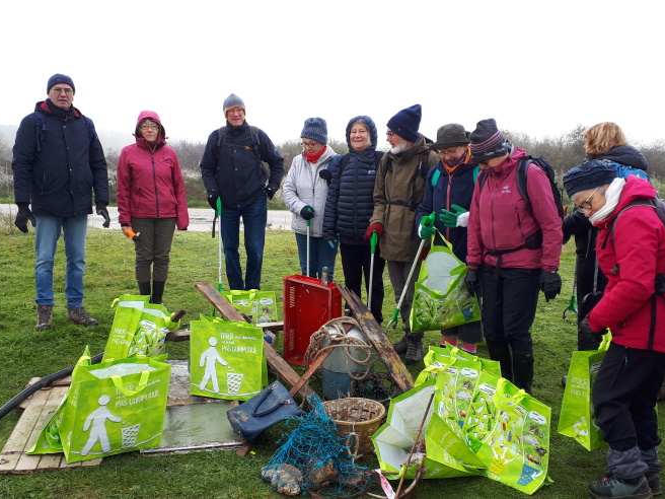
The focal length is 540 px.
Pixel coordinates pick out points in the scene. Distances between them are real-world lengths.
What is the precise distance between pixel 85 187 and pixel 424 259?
114 inches

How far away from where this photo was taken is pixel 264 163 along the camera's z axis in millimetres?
5339

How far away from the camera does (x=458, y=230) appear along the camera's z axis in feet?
12.0

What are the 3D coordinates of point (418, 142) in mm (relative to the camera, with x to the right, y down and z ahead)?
(630, -787, 4005)

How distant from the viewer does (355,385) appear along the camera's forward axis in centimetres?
329

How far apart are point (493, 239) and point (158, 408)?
203 cm

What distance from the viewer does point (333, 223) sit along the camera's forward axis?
4.50 meters

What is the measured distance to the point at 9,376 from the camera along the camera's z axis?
12.0 feet

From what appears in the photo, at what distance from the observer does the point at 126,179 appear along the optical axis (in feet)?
15.4

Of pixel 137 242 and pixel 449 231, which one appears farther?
pixel 137 242

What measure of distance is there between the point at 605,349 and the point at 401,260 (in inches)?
62.7

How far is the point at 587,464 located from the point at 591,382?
46cm

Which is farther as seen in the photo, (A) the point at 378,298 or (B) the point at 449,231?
(A) the point at 378,298

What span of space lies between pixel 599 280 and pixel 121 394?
117 inches

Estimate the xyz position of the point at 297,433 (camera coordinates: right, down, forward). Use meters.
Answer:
(-0.17, 0.88, 2.61)

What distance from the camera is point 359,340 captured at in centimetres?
332

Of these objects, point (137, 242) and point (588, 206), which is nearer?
point (588, 206)

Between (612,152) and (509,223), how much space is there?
0.85 metres

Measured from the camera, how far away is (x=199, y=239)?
11232 mm

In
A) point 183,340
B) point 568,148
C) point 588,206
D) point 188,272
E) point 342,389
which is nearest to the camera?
point 588,206

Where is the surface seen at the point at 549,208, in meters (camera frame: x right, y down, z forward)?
(1.17, -0.22, 2.94)

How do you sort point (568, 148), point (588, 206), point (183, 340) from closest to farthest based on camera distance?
point (588, 206), point (183, 340), point (568, 148)

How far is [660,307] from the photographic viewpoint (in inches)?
86.5
